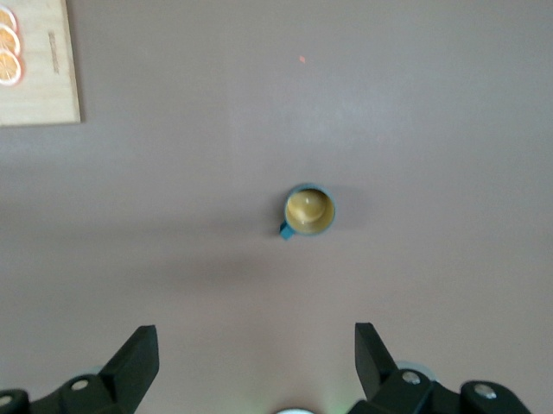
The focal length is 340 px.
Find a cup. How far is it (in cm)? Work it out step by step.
Pixel: (309, 207)
Opposite edges: (284, 211), (334, 211)
Size in pixels = 334 - 284 = 50 px
Actual size ≈ 9.2 cm
Depth = focal length × actual size / size in pixels = 340 × 9.2 / 50 = 62.6 cm
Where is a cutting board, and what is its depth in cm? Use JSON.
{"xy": [45, 98], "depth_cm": 59.3}
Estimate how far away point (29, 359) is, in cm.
69.3
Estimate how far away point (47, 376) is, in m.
0.698
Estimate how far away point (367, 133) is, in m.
0.605
